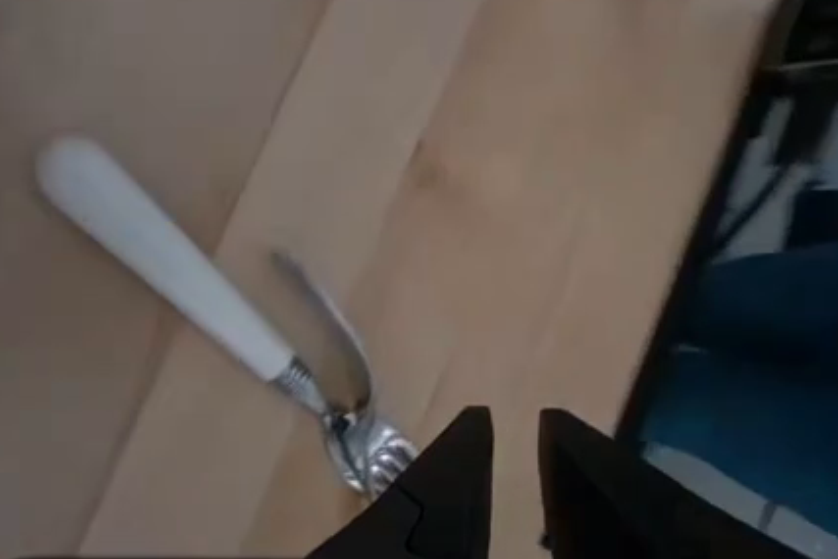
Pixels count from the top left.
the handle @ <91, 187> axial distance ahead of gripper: 7.1 cm
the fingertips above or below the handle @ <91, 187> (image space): below
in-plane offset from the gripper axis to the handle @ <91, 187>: left: 10.8 cm, up: 3.4 cm
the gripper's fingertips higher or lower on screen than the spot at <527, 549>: higher
